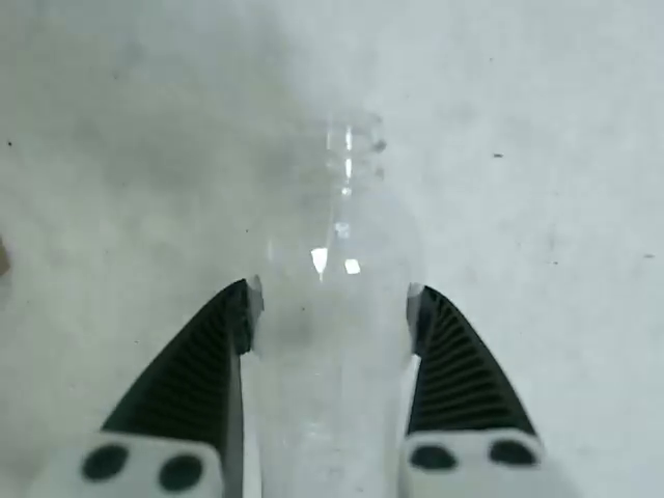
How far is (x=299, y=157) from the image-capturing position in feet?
0.50

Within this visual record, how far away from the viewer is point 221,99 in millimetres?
148

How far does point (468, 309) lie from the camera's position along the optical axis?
0.577 ft

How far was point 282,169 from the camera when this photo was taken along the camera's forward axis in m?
0.15

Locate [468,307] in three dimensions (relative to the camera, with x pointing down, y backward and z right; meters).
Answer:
(0.022, -0.175, 0.047)

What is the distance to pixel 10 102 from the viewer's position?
15.2 cm

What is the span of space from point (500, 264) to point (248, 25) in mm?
114

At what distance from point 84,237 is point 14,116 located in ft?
0.15

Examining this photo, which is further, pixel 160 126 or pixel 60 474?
pixel 160 126

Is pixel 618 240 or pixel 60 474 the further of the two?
pixel 618 240

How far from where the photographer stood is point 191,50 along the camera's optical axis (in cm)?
14.2

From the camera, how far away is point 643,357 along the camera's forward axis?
18.0cm

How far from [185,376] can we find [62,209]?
0.354ft

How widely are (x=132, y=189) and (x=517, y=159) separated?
0.13 meters

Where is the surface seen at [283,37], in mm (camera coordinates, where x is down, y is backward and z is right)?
(-62, -139, -17)

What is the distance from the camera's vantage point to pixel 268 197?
0.524ft
